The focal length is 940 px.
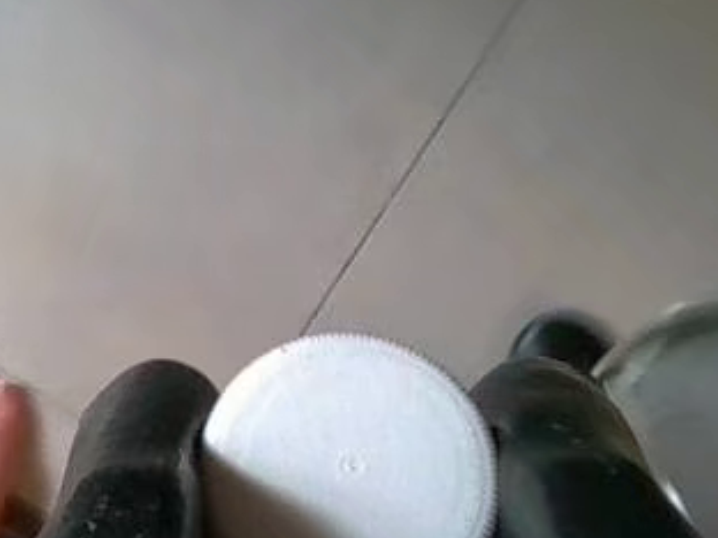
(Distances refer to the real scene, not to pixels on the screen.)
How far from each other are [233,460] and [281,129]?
0.553 meters

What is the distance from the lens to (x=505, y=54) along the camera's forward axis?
0.610 meters

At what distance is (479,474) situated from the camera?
0.080 m

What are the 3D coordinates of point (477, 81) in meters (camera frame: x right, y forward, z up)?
(0.073, 0.612, 0.116)

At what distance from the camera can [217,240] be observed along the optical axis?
630 mm

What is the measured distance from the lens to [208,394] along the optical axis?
9.1 cm

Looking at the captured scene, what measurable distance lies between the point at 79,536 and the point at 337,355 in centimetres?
3.0

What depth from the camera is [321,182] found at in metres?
0.621

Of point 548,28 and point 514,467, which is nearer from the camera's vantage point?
point 514,467

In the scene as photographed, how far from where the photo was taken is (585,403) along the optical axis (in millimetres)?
88

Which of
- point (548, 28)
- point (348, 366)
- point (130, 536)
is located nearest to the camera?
point (130, 536)

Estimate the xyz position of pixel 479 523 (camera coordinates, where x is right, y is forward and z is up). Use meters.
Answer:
(0.010, 0.078, -0.021)

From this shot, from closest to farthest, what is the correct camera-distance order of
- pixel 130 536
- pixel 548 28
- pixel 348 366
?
pixel 130 536 → pixel 348 366 → pixel 548 28

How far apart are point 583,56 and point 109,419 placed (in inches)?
22.37

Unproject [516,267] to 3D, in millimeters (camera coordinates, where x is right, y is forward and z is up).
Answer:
(99, 613, -1)

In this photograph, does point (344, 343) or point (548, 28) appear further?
point (548, 28)

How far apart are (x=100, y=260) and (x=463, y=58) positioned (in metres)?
0.275

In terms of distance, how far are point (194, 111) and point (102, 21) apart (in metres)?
0.085

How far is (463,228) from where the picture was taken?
616mm

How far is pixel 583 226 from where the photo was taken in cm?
61.0

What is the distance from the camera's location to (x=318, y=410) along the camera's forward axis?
0.082m

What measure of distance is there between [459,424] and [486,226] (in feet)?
1.770
